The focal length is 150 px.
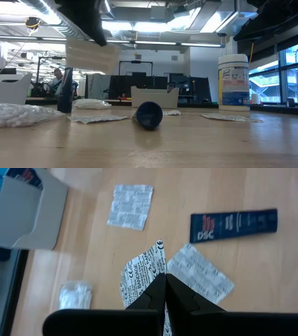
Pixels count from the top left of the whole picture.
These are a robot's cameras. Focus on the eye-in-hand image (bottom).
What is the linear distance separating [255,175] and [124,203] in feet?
0.709

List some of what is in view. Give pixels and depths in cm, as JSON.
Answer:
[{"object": "printed white bandage packet", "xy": [140, 278], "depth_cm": 13.2}, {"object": "dark tube", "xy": [233, 223], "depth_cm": 18.9}]

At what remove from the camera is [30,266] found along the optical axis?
417 mm

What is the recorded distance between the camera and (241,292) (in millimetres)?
193

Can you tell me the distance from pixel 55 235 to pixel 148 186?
263mm

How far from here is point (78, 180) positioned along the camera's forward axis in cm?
37.5

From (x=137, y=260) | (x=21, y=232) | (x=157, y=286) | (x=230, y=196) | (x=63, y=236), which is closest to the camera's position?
(x=157, y=286)

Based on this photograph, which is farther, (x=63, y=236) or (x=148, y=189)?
(x=63, y=236)

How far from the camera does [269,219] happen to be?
168 millimetres

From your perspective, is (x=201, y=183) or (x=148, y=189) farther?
(x=148, y=189)

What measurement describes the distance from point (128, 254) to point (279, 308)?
226mm

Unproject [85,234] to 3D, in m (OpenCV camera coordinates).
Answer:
(-0.146, -0.041, 0.336)

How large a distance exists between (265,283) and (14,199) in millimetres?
568

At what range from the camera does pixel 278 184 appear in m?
0.191

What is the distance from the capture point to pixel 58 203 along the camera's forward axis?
1.201 feet

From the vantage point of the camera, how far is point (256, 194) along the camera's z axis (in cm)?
20.0

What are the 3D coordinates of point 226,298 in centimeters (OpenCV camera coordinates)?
(10.1, 6.0, 19.9)

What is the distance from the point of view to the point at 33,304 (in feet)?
1.263
